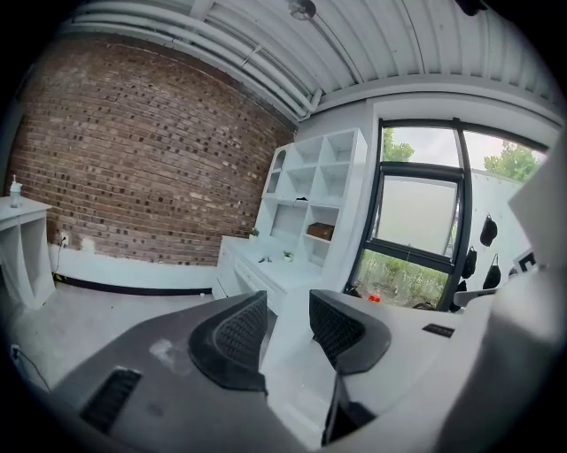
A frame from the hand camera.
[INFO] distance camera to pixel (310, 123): 5.4 feet
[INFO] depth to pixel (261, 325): 0.3 feet
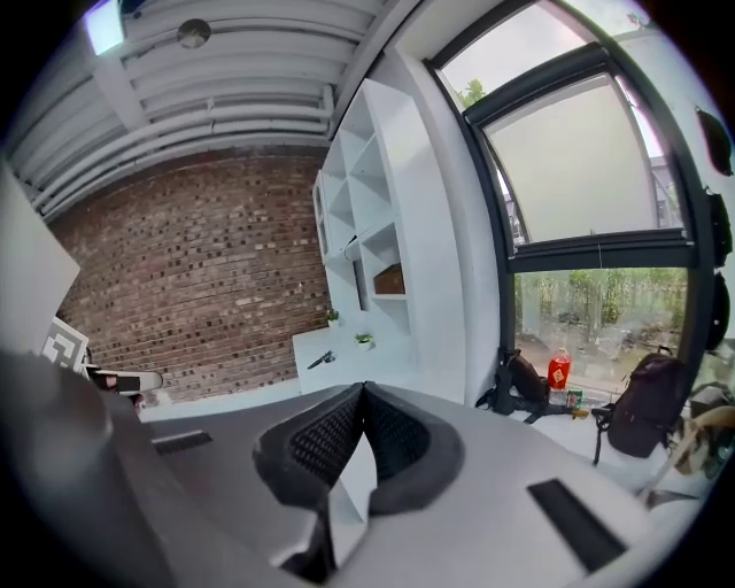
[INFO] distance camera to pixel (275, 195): 4.1 feet
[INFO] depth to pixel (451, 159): 1.9 feet
